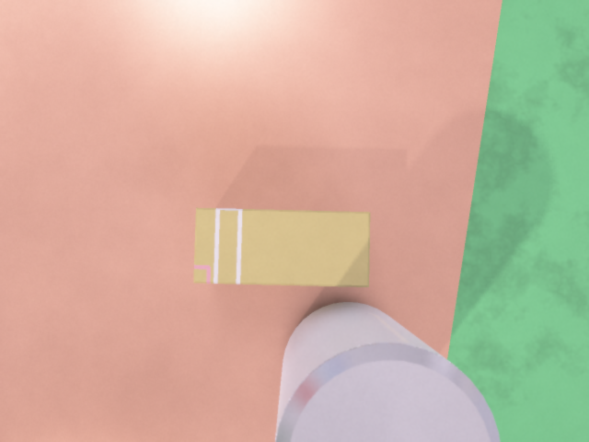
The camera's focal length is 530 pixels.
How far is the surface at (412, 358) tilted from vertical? 47 degrees
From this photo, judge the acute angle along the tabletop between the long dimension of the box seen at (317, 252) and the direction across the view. 1 degree
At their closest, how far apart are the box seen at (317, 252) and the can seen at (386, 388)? 1.0 cm
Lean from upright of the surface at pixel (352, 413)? 90 degrees
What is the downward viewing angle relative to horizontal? 87 degrees
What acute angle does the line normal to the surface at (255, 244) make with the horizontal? 90 degrees
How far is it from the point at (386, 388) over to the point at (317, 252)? 8.8 cm
